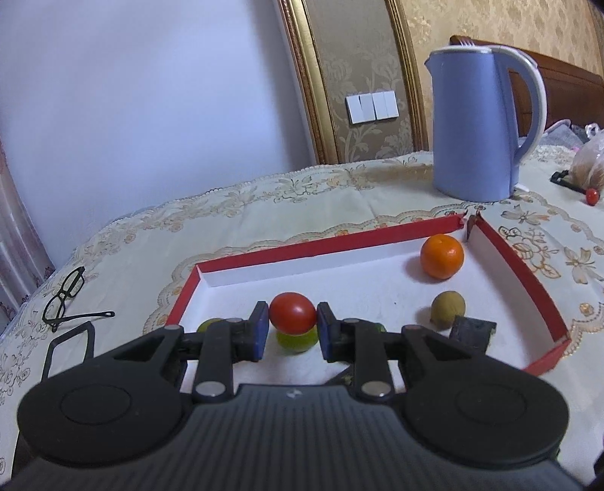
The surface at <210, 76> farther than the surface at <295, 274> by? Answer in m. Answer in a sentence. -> I'd say 0.450 m.
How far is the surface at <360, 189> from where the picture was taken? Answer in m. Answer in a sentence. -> The camera is 0.475 m from the surface at <360, 189>.
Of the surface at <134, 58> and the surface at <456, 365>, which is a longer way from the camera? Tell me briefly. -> The surface at <134, 58>, I'd say.
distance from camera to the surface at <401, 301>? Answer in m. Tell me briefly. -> 0.238 m.
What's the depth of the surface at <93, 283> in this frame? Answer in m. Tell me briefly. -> Close to 0.388 m.
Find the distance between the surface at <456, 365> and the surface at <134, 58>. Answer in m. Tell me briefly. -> Close to 1.060 m.
